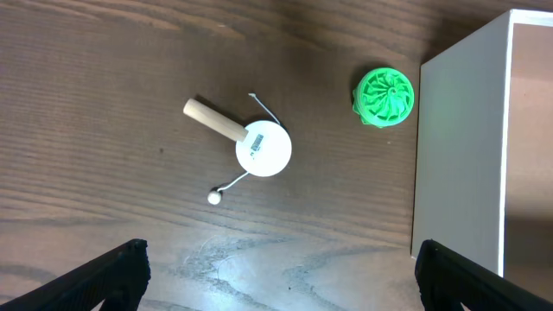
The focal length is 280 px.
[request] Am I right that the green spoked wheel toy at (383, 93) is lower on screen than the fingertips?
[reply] no
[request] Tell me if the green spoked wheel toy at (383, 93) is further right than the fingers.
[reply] yes
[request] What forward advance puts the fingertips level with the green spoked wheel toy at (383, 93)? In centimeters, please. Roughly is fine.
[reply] 17 centimeters
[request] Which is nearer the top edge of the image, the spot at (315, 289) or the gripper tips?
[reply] the gripper tips
